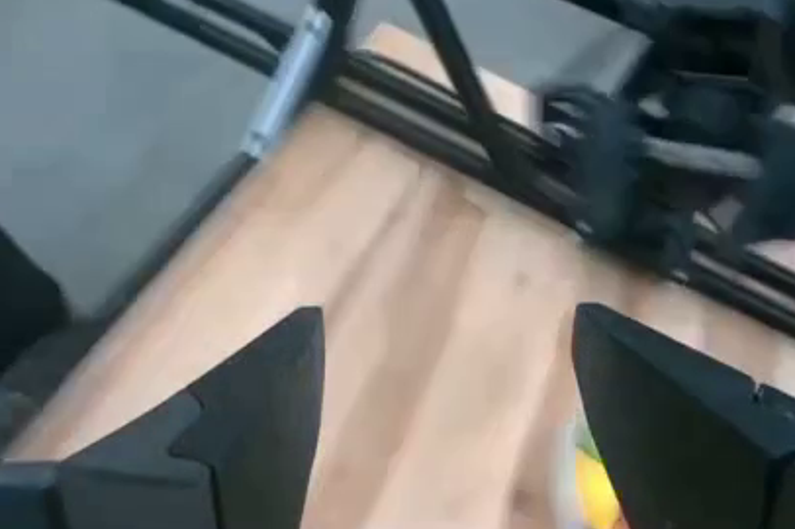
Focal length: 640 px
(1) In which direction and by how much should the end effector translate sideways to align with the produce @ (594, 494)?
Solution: 13.2 centimetres to the right or so.
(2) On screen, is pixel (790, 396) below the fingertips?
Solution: Yes.
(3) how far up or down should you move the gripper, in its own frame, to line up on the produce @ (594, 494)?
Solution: Roughly 28.1 centimetres down.
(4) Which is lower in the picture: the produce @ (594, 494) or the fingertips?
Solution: In the picture, the produce @ (594, 494) appears lower than the fingertips.
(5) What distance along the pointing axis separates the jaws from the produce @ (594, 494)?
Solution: 25.3 centimetres in the pointing direction.
